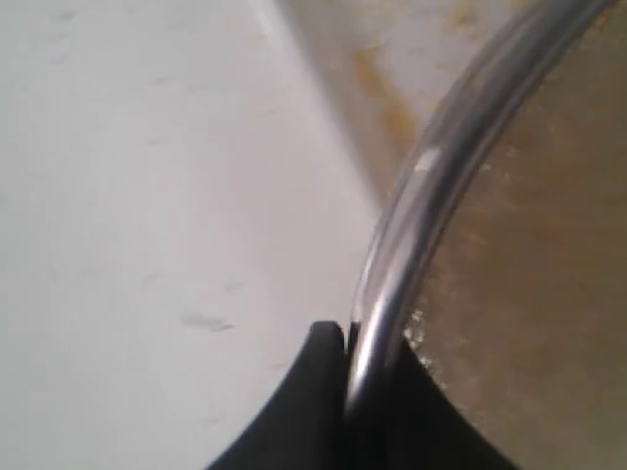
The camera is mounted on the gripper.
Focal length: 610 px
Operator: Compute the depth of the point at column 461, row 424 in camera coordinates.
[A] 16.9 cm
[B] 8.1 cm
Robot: [B] 8.1 cm
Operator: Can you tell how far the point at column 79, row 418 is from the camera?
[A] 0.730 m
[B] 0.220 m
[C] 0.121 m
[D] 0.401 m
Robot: [B] 0.220 m
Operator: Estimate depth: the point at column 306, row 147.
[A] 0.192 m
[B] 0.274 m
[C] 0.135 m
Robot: [A] 0.192 m
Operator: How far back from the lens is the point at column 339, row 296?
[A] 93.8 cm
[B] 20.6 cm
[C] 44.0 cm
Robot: [B] 20.6 cm
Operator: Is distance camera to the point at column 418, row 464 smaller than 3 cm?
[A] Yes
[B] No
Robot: [B] No
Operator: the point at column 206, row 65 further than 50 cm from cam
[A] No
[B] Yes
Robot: [A] No
